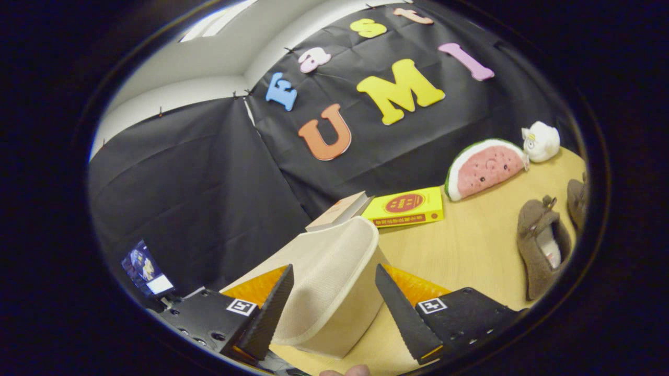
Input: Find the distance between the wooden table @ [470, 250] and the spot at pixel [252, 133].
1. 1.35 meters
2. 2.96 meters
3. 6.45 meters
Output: 1. 1.35 meters
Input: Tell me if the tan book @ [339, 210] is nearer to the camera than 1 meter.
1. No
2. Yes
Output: 2. Yes
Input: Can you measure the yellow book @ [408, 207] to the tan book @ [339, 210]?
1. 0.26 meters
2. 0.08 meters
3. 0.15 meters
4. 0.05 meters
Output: 1. 0.26 meters
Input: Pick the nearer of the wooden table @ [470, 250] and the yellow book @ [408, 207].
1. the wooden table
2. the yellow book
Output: 1. the wooden table
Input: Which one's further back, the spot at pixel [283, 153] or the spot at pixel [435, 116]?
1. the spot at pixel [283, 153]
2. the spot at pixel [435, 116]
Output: 1. the spot at pixel [283, 153]
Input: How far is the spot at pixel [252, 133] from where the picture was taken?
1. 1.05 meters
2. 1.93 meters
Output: 1. 1.05 meters
